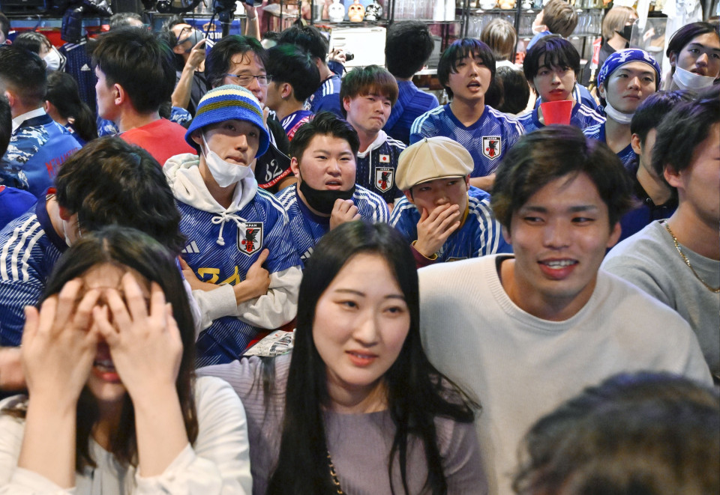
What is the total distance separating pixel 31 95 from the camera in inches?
120

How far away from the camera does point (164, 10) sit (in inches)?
220

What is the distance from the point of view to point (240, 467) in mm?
1302

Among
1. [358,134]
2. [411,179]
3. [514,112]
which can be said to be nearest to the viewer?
[411,179]

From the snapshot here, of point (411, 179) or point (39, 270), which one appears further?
point (411, 179)

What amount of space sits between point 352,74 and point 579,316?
7.63 ft

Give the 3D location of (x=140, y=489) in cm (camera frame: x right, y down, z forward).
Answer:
(-38, 42, 118)

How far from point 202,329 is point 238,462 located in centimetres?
91

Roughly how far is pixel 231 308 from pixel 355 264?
904mm

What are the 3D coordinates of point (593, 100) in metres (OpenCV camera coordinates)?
(1.56, -0.98, 4.54)

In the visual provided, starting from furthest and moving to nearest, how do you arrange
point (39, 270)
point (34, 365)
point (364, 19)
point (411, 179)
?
point (364, 19) > point (411, 179) > point (39, 270) > point (34, 365)

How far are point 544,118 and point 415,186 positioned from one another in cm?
176

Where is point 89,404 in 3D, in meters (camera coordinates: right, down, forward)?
(-0.52, 0.30, 1.30)

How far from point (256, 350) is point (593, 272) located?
107 centimetres

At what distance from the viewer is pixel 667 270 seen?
1.71 metres

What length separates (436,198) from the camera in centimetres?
245

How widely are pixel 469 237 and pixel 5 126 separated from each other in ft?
5.52

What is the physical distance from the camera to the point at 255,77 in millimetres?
3393

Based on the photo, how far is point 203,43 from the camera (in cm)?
408

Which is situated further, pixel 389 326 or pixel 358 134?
pixel 358 134

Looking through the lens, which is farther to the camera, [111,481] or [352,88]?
[352,88]

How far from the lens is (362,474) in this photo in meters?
1.46

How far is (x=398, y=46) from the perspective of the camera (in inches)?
169
